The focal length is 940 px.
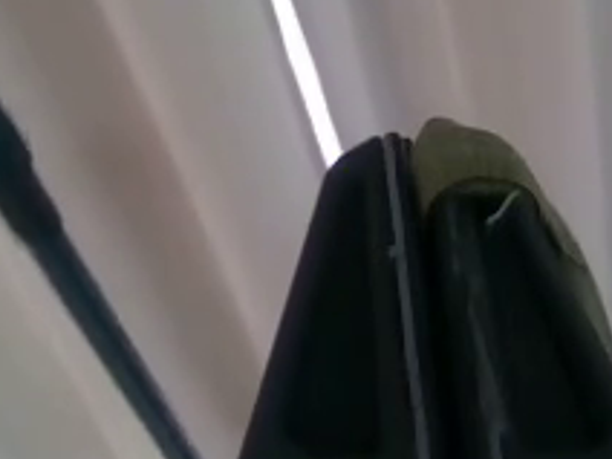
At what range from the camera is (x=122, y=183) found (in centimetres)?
74.3

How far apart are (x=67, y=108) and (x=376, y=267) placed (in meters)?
0.61

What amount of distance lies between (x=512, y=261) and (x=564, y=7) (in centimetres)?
58.8

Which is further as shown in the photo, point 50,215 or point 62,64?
point 62,64

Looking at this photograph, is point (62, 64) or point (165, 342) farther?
point (165, 342)

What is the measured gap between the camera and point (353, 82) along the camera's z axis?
0.65m

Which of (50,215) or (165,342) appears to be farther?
(165,342)

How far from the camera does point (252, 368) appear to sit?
96.1cm

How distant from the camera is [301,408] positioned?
8.6 cm

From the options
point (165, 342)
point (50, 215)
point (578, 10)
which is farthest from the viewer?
point (165, 342)

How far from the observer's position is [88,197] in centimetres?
72.9

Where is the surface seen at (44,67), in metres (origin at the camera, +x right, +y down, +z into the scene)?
(-0.179, -0.111, 0.648)

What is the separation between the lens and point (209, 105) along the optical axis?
69.0 cm

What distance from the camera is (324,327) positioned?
95 millimetres

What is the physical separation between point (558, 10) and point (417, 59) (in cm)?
10.6

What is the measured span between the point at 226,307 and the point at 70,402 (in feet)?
0.61

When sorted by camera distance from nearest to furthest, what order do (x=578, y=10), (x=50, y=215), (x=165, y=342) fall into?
(x=50, y=215) → (x=578, y=10) → (x=165, y=342)

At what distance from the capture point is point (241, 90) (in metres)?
0.67

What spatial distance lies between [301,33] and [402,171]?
51.9 cm

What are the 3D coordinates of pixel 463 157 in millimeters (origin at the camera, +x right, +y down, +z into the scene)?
(19, -9, 115)

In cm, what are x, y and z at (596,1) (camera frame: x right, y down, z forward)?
(20.1, -16.0, 64.9)

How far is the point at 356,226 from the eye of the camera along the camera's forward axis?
11.0cm

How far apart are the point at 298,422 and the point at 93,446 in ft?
3.15
